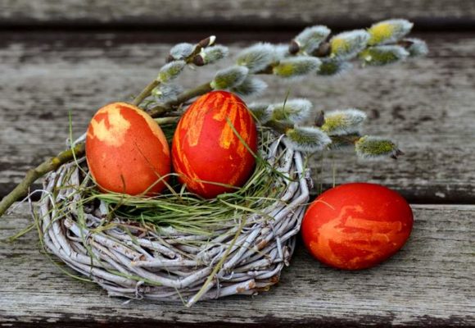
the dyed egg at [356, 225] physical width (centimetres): 4
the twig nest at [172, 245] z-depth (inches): 20
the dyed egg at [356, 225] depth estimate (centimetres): 51
